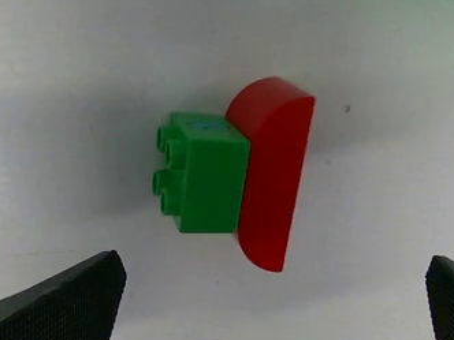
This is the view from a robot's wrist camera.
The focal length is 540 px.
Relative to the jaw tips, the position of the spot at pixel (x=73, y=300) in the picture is lower.
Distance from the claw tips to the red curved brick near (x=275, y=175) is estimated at 3.3 cm.
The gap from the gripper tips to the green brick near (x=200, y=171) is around 3.6 cm.
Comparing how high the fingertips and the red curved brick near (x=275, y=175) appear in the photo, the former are lower.
